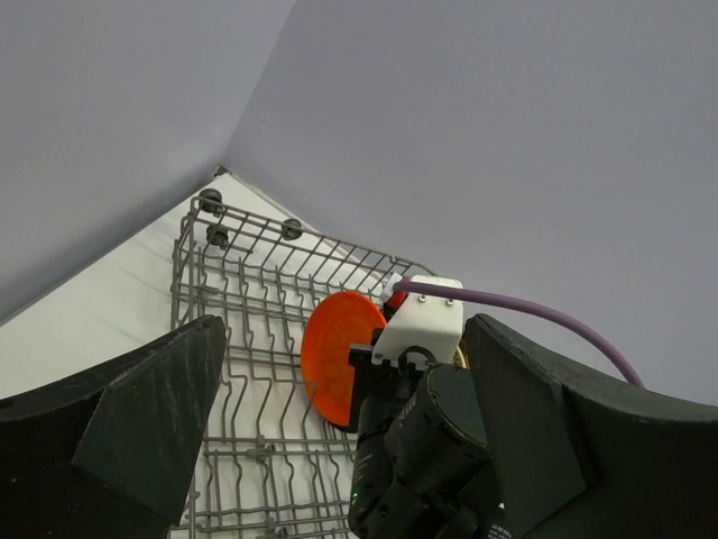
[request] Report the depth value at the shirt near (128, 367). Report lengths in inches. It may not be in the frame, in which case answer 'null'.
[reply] null
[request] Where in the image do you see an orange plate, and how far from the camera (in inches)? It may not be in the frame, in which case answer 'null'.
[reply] (337, 354), 20.6 inches
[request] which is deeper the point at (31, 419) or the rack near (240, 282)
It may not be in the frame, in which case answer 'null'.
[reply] the rack near (240, 282)
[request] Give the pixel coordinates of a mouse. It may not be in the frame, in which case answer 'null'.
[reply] null
